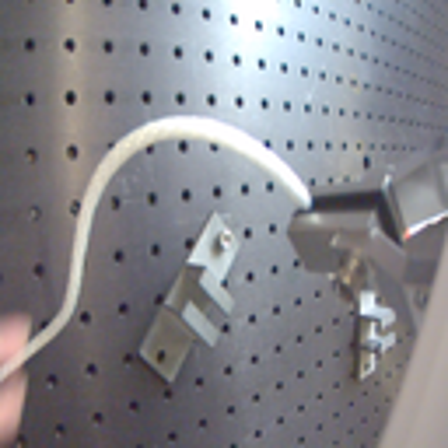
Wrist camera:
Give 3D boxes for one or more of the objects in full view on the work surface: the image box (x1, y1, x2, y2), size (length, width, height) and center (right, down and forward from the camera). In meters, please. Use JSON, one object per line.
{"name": "metal bracket", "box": [140, 214, 238, 382], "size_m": [0.087, 0.031, 0.028], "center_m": [-0.015, 0.036, 0.231]}

